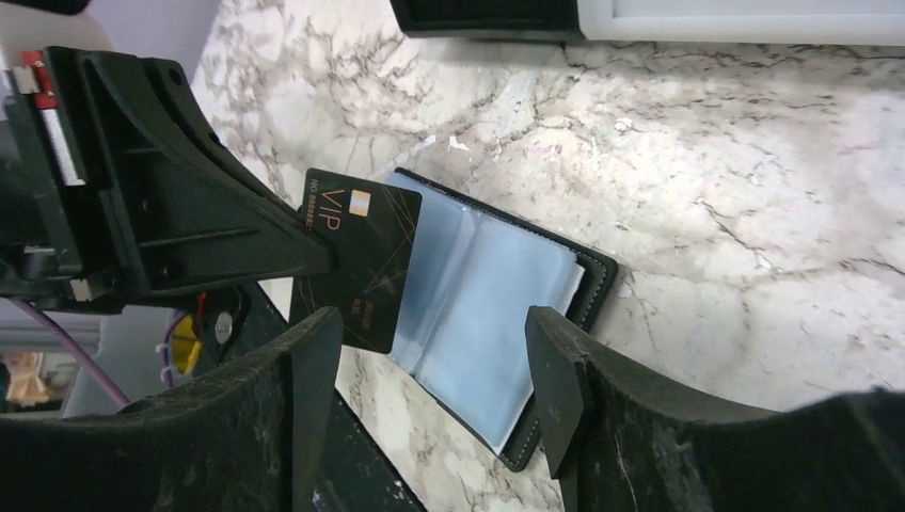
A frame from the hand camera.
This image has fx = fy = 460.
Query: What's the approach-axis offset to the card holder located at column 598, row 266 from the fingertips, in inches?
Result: 1.6 in forward.
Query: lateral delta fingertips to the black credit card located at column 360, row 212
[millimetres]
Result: Roughly 36 mm left for the black credit card located at column 360, row 212.
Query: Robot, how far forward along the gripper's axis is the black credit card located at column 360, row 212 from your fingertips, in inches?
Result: Around 2.8 in to go.
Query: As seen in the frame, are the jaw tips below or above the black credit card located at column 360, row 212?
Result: In the frame, the jaw tips are below the black credit card located at column 360, row 212.
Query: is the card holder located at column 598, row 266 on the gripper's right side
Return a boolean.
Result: true
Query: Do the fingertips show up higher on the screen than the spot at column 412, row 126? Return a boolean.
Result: False.
